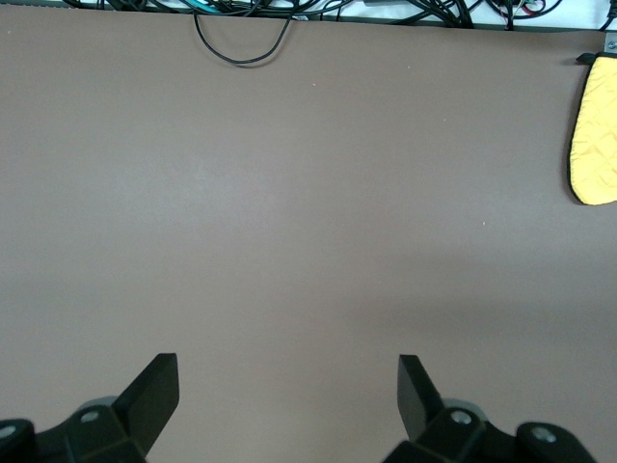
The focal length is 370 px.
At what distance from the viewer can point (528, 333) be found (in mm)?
608

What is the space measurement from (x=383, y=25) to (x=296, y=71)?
0.159 metres

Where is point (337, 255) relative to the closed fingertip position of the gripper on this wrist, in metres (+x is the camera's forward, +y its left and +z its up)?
(0.448, -0.053, 0.030)

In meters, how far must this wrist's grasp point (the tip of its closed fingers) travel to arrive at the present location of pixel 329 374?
0.487

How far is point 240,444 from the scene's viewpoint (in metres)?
0.629

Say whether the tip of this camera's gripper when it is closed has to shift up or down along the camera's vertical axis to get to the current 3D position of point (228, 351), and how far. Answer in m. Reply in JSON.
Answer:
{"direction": "down", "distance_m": 0.132}

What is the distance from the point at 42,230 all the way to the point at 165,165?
23.9 cm

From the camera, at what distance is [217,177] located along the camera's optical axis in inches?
24.28

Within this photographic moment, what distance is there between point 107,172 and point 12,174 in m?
0.165

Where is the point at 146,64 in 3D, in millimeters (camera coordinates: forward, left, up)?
(615, 275, 285)

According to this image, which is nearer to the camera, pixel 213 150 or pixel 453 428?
pixel 453 428

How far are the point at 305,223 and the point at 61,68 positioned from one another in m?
0.484

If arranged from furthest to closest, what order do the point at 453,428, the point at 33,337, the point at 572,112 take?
the point at 33,337 → the point at 572,112 → the point at 453,428

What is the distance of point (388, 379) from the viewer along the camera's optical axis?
61.7cm

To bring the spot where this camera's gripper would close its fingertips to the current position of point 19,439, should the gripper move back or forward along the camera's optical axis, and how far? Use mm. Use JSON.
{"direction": "back", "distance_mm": 69}

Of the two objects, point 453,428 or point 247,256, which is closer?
point 453,428

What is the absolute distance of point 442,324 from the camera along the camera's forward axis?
0.612m

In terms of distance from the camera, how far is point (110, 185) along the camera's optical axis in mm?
623

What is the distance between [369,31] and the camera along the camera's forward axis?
0.603 m

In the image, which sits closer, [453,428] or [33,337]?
[453,428]

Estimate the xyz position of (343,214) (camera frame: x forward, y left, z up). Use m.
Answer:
(0.611, -0.052, 0.034)

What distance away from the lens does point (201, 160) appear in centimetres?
61.7

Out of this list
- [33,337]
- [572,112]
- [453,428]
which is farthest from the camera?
[33,337]

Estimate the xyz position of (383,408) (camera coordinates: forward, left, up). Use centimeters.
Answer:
(61.9, -11.9, -28.8)

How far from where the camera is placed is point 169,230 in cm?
62.2

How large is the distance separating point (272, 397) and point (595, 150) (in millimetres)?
653

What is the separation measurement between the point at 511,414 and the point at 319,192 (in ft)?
1.591
